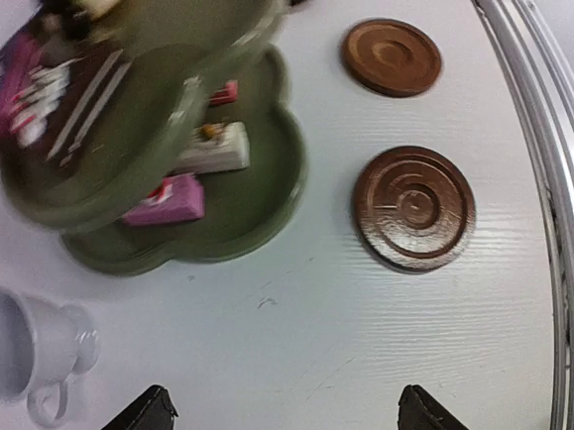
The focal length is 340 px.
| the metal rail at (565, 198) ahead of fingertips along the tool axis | 189 mm |
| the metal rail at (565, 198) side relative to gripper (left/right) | right |
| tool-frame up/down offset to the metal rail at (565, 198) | 7 mm up |
